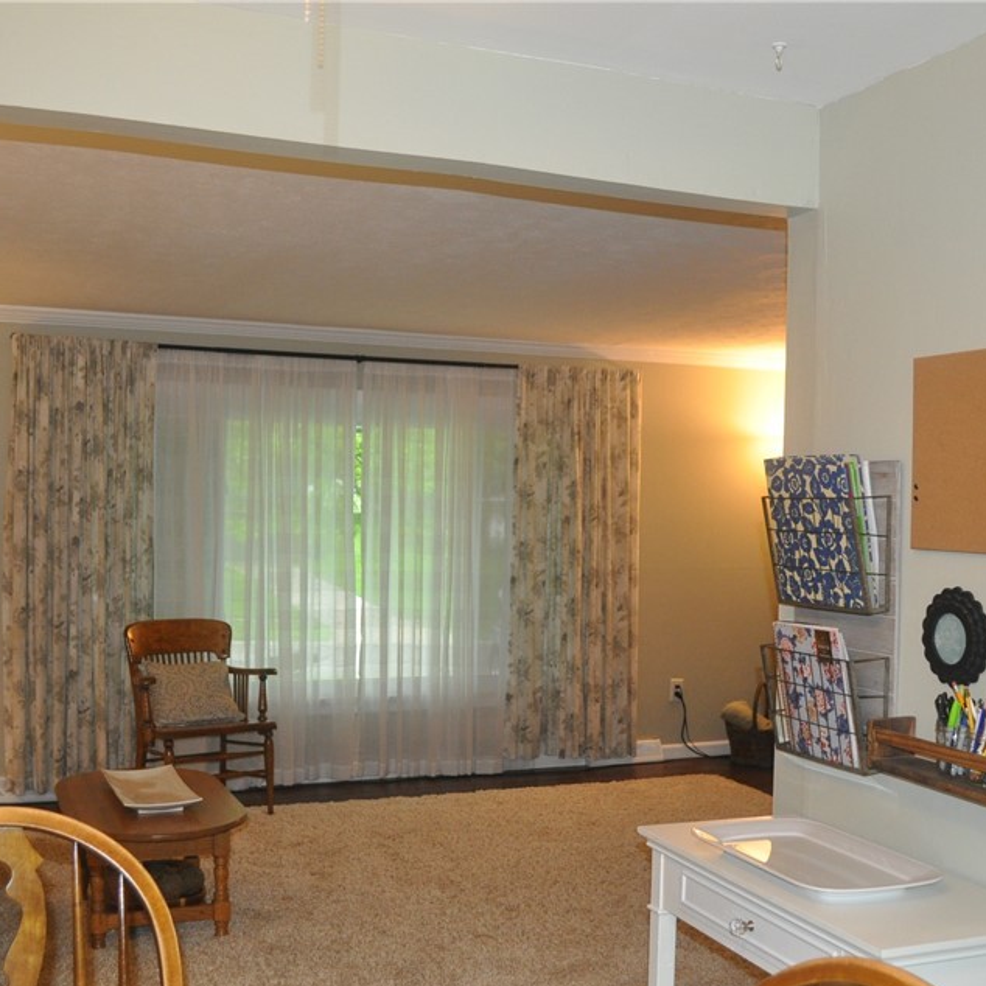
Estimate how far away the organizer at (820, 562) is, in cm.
266.4
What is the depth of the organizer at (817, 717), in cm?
265.4
